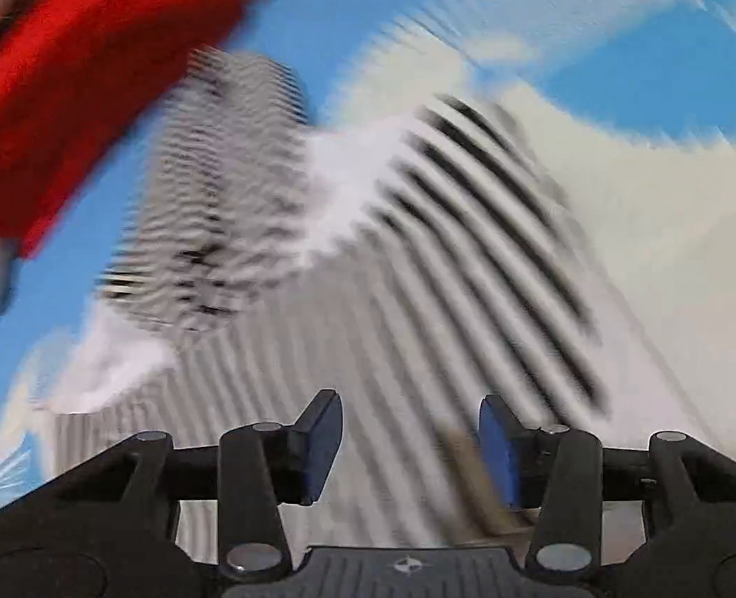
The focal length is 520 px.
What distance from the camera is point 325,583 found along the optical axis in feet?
0.179

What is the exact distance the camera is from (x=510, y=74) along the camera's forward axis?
33.0 centimetres

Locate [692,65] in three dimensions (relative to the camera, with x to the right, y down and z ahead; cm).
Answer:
(19.0, -13.9, 24.6)

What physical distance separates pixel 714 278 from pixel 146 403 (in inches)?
15.16

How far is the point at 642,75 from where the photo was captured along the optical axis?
0.868 ft

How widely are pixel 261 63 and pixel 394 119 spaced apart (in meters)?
0.235

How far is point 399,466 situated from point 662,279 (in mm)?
150

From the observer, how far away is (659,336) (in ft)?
0.657

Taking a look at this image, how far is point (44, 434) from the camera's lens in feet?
1.495

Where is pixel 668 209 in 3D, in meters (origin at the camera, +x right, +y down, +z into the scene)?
(0.145, -0.043, 0.223)

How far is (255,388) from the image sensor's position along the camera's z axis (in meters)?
0.317

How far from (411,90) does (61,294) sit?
1.740ft

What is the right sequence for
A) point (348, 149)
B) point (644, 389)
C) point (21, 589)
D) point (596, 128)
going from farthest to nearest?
point (348, 149), point (596, 128), point (644, 389), point (21, 589)

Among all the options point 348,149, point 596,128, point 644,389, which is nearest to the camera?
point 644,389

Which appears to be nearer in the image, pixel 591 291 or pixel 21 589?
pixel 21 589

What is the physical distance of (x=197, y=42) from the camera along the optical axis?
66.3 centimetres

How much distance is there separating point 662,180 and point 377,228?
0.169m

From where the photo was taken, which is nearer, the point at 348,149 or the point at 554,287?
the point at 554,287

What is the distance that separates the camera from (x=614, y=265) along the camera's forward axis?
8.97 inches

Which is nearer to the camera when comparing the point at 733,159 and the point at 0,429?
the point at 733,159

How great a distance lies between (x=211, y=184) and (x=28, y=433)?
0.382 m

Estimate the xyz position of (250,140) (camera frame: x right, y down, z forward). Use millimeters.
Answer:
(-107, -141, 449)

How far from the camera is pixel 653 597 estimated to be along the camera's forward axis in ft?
0.150
